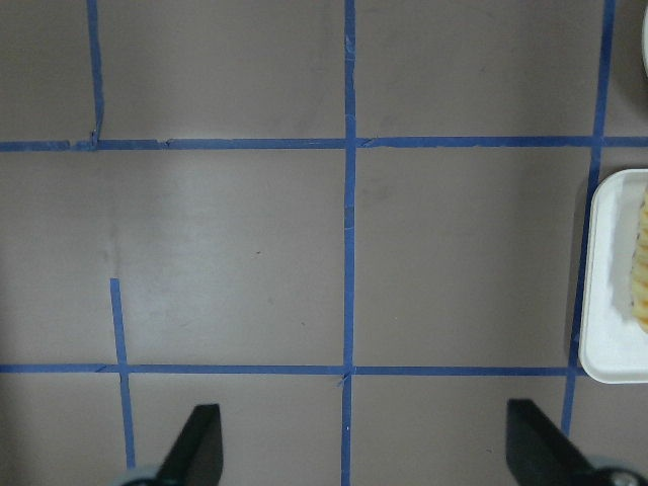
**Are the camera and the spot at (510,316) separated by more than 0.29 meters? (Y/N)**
Y

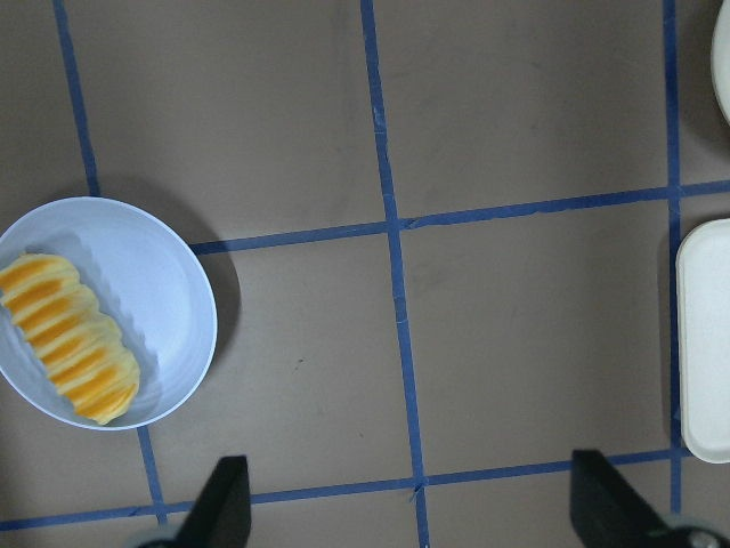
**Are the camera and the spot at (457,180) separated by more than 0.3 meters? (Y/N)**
Y

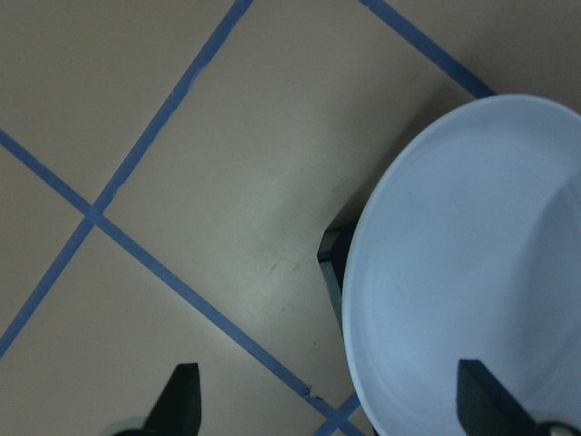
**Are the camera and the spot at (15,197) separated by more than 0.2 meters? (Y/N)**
Y

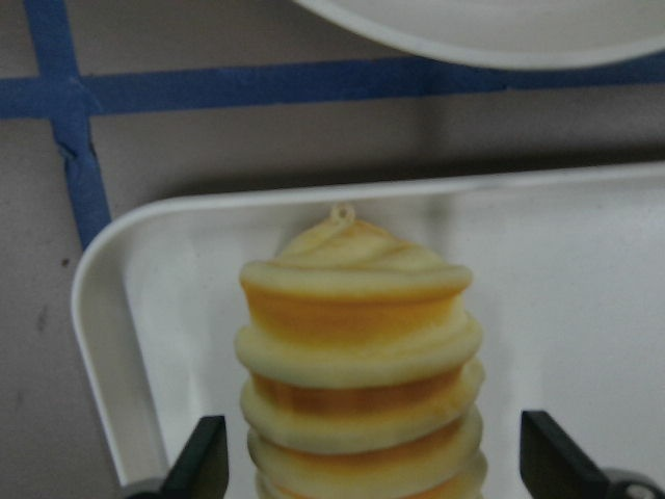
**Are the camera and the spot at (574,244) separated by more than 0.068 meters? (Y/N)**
Y

